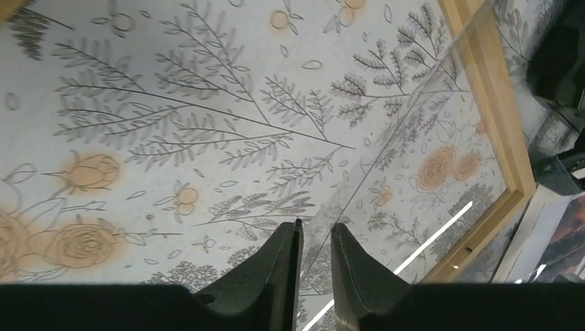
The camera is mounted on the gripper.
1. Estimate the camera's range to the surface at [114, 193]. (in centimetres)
Roughly 18 cm.
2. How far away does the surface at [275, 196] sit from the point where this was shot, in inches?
Roughly 9 in.
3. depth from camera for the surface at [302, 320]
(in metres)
Roughly 0.30 m.
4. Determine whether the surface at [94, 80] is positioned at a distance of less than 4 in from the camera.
No.
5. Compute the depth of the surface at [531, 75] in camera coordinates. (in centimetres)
Roughly 28 cm.
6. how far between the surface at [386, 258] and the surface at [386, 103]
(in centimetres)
Roughly 15 cm.
